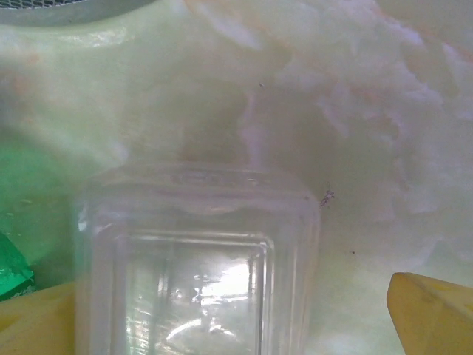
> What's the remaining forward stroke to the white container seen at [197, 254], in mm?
25 millimeters or so.
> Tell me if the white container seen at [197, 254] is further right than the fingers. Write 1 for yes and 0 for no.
0
